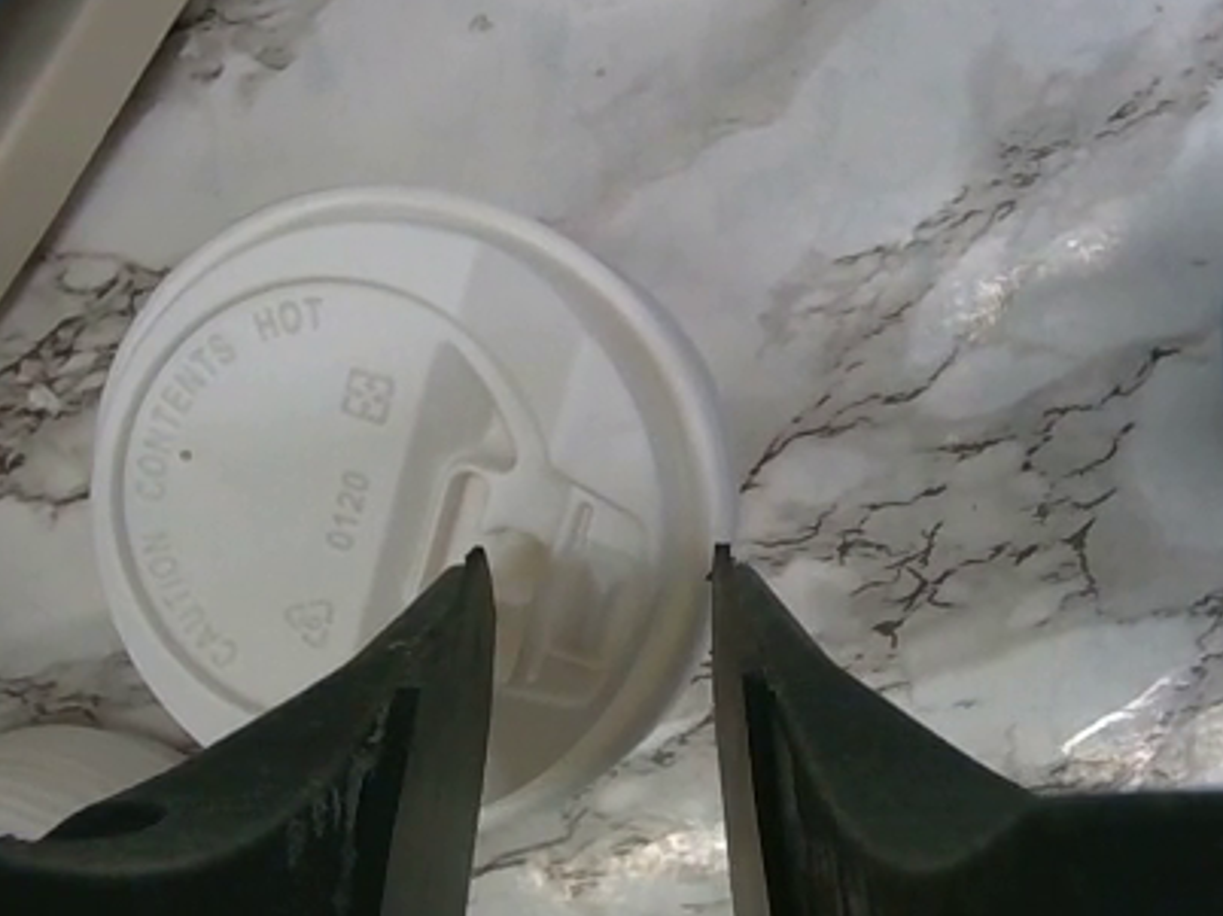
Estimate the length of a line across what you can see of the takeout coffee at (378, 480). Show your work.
Actual span: about 8.3 cm
Edges: (99, 421), (709, 551)
Span in the image = sqrt((709 - 99)^2 + (551 - 421)^2) = 624 px
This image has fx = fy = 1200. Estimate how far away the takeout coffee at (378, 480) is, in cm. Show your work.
Distance = focal length * actual span / span in the image = 1200 * 8.3 / 624 = 16.0 cm
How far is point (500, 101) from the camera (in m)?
0.251
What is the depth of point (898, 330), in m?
0.241
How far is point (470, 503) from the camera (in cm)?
15.3
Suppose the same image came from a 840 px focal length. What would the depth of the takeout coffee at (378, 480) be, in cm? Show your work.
Distance = focal length * actual span / span in the image = 840 * 8.3 / 624 = 11.2 cm
